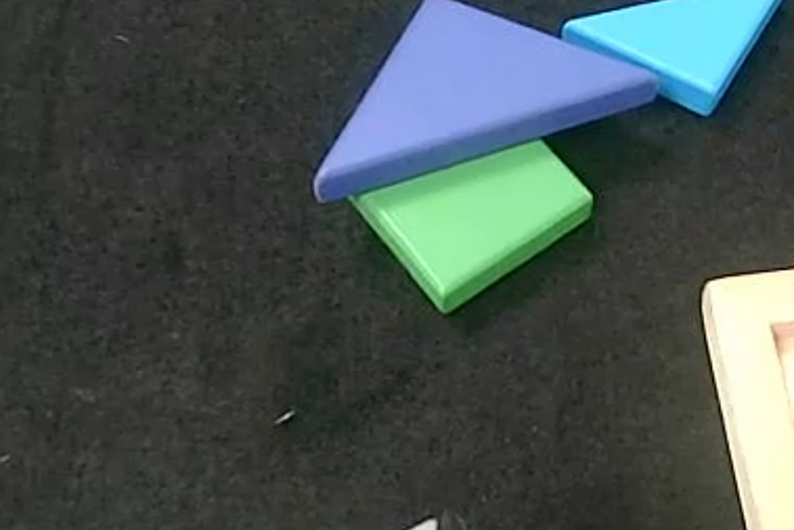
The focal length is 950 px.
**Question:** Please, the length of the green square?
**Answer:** 3.5cm

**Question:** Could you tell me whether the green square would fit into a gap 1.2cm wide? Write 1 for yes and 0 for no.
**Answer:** 0

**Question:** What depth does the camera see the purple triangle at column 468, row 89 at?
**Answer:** 17.3cm

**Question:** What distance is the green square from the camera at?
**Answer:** 17.3cm

